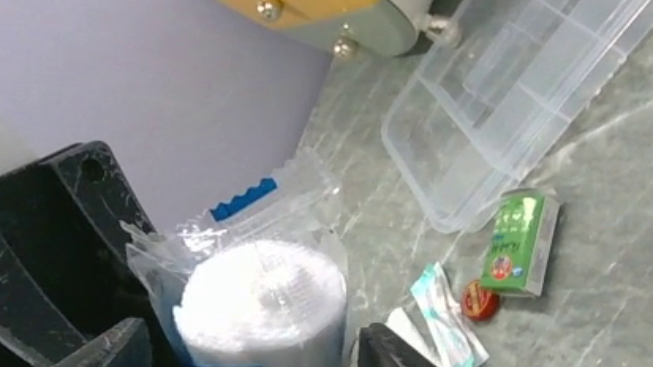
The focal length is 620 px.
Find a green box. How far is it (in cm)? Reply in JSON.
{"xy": [527, 212], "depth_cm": 35.4}
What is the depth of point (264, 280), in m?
0.117
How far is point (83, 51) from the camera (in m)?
0.648
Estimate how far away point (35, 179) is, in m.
0.195
